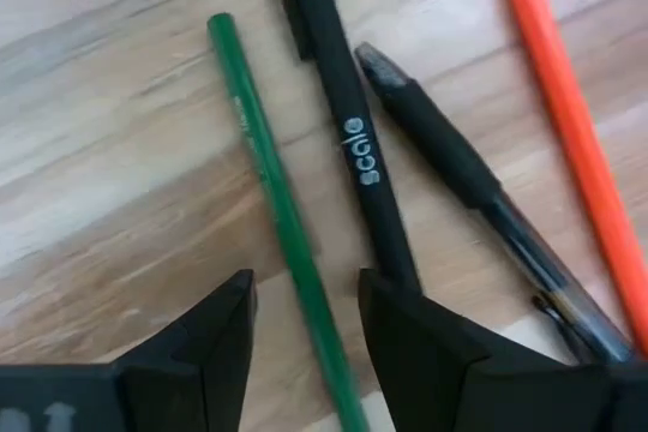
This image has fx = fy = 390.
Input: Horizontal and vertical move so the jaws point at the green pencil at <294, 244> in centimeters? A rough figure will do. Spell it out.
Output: zero centimetres to the left, one centimetre up
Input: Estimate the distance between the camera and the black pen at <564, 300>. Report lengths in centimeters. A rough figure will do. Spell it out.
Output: eleven centimetres
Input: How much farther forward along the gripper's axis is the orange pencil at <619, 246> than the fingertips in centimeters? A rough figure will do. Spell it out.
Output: one centimetre
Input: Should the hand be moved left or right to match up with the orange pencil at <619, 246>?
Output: right
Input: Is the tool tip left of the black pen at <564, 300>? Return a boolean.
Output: true
